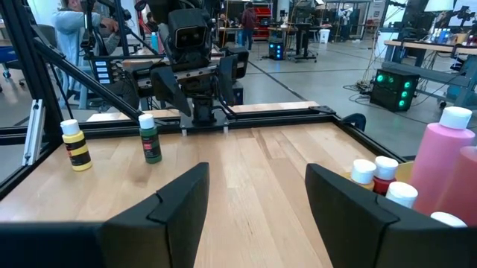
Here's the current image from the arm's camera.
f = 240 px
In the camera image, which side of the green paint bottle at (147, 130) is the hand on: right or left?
Right

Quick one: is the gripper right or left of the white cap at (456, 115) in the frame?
Left

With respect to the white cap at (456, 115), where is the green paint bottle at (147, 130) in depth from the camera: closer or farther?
Farther

